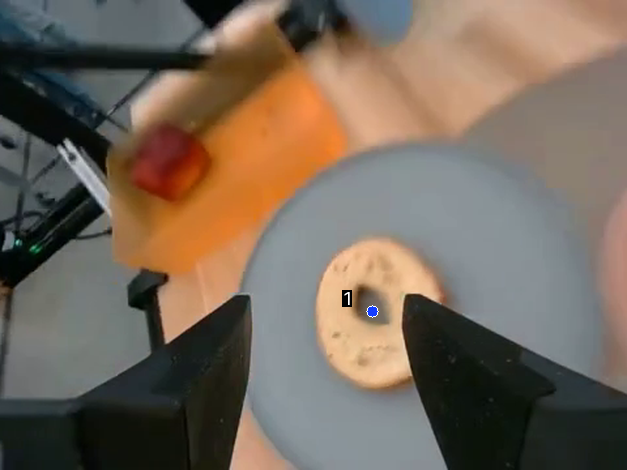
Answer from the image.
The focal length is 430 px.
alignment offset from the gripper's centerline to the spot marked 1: 4.7 centimeters right, then 10.5 centimeters down
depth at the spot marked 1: 31.3 centimeters
